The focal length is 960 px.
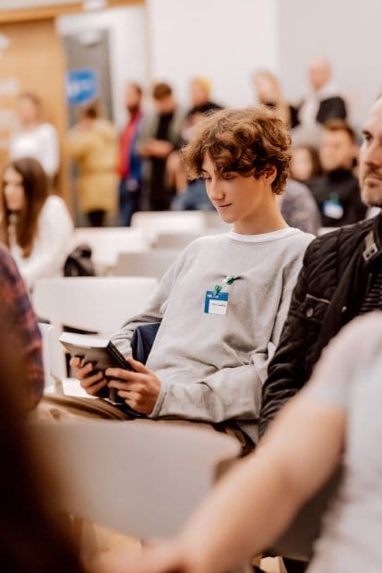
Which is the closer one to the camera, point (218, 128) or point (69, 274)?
point (218, 128)

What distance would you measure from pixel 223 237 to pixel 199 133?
28 cm

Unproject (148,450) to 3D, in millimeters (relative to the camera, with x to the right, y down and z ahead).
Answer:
(-65, 248, 1445)

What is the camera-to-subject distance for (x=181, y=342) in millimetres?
2438

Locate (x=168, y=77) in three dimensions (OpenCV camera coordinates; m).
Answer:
(-0.22, -2.06, 9.42)

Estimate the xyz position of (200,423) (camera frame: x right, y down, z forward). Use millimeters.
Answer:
(24, 335, 2332)

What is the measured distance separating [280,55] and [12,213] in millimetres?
4699

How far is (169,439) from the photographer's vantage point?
1.42m

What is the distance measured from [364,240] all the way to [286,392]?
361mm

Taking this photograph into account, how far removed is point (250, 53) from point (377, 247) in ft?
24.2

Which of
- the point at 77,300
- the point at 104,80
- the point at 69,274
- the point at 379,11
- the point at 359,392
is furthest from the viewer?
the point at 104,80

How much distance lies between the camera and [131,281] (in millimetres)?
3216

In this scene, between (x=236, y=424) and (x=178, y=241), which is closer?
(x=236, y=424)

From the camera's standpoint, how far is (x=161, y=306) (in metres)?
2.65

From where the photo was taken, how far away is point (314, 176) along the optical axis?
6.44m

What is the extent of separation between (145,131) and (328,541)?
8.21 m

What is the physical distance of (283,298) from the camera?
236cm

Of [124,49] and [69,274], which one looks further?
[124,49]

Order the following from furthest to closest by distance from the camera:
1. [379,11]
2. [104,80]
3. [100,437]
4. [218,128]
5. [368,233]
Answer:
[104,80] → [379,11] → [218,128] → [368,233] → [100,437]

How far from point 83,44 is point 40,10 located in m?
1.52

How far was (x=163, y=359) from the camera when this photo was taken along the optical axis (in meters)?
2.45

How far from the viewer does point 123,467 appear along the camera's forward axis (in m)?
1.49

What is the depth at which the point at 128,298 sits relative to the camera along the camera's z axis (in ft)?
10.5
